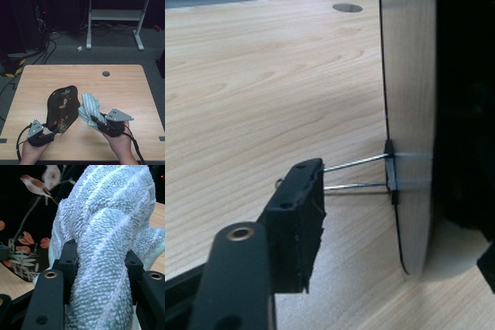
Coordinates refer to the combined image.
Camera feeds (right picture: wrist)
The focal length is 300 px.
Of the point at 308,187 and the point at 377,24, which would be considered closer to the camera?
the point at 308,187

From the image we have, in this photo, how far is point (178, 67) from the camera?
0.309 m

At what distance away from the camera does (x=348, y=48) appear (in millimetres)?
364

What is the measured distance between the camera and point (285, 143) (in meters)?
0.229

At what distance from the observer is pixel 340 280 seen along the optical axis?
15.2 centimetres

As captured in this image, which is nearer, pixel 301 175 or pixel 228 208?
pixel 301 175

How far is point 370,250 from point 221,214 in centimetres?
8.8

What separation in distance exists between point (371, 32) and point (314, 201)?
38.1 centimetres

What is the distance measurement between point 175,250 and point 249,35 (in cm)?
30.0

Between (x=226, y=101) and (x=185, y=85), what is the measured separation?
0.156 feet

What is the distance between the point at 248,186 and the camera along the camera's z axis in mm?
198

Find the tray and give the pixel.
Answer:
(481,103)

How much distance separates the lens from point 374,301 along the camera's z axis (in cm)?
14.4

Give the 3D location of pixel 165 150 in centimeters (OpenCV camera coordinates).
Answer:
(-11.4, -1.0, 22.0)

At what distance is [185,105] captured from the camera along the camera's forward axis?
0.263 metres

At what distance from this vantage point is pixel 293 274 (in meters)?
0.078

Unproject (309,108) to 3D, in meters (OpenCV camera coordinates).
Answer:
(-0.017, -0.050, 0.266)

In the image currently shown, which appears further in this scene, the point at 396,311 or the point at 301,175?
the point at 396,311

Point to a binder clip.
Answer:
(389, 171)
